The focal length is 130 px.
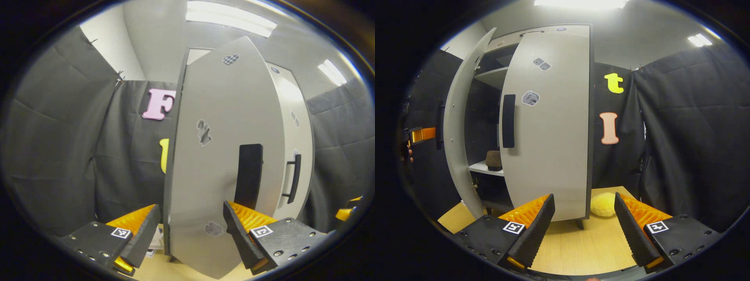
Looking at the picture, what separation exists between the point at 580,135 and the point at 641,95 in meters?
1.022

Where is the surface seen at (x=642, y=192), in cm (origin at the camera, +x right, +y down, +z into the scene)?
(70.4, 54.8, 86.1)

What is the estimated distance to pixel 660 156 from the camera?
0.708 metres

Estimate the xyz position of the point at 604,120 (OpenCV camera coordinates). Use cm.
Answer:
(36.5, -20.0, 104.1)

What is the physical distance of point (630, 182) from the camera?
0.979 metres

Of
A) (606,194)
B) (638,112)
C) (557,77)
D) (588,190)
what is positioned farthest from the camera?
(638,112)

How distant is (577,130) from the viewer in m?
0.354

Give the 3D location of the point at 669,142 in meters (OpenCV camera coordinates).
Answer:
(0.737, 0.009, 0.630)

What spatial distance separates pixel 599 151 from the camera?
3.429ft

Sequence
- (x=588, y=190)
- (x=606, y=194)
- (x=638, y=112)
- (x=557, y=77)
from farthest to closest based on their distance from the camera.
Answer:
1. (x=638, y=112)
2. (x=606, y=194)
3. (x=588, y=190)
4. (x=557, y=77)

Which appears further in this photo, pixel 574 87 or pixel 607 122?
pixel 607 122

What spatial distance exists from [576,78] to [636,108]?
3.096 feet

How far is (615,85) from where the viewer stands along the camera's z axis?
104.7cm

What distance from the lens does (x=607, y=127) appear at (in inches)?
40.91

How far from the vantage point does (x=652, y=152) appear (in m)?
0.837

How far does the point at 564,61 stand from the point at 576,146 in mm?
299

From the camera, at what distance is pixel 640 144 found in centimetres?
96.2

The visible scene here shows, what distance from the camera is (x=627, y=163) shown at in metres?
1.003

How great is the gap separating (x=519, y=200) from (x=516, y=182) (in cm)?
7.9

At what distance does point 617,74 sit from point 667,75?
573mm

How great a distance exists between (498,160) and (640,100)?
1.222m

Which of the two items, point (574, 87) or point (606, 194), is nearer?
point (574, 87)

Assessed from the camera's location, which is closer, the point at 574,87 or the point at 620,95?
the point at 574,87
